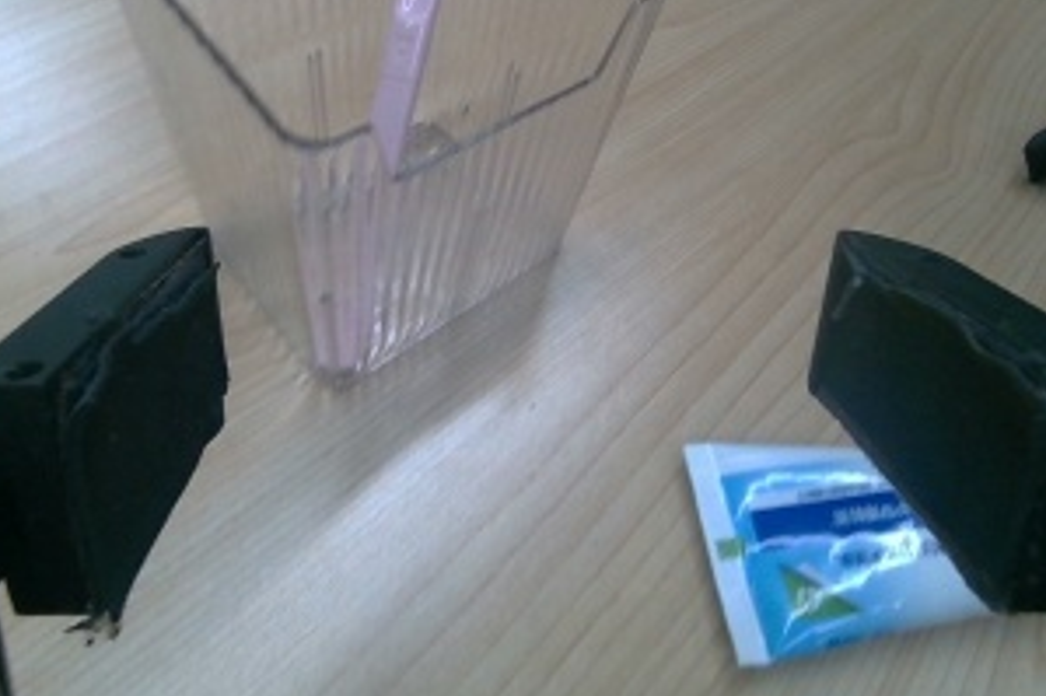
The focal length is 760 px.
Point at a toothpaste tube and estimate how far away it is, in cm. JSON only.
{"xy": [834, 571], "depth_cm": 19.6}
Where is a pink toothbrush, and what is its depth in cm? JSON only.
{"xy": [407, 47], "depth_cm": 21.0}
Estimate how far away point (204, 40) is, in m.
0.145
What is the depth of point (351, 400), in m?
0.227
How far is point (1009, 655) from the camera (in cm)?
20.4
